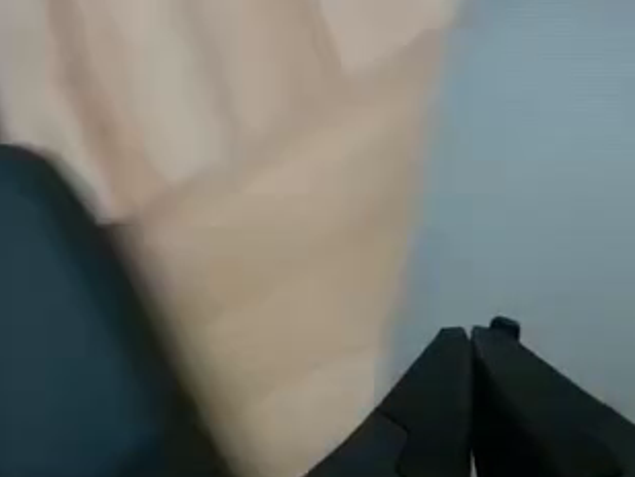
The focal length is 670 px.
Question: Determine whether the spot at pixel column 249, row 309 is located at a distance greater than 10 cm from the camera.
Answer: yes

